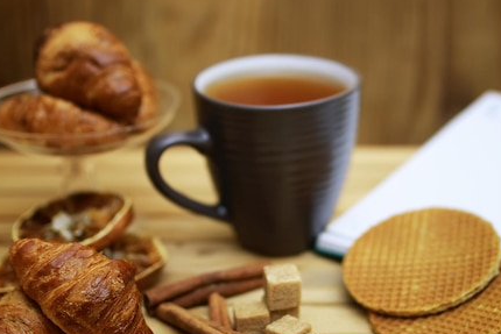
Estimate the true distance between the spot at pixel (129, 325) and the dark grey ceramic mug at (269, 153).
4.9 inches
Guess how far the round waffle cookie at (463, 318) is from the lens.
22.0 inches
In this picture, how far from the camera is the book page at (482, 180)?
26.2 inches
